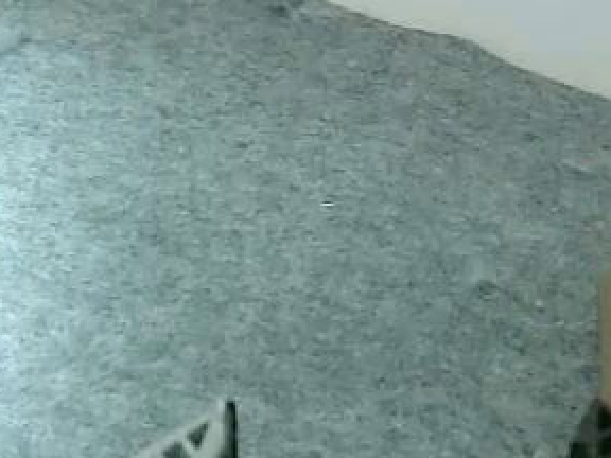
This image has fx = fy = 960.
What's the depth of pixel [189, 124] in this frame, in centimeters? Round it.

42 cm, roughly.

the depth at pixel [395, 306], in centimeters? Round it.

Approximately 35 cm.

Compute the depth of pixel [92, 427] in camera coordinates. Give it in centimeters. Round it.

Somewhere near 29 cm.

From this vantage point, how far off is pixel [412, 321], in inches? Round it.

The camera is 14 in from pixel [412, 321].

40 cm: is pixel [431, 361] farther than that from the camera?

no

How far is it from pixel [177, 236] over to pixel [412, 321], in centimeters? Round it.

~9 cm

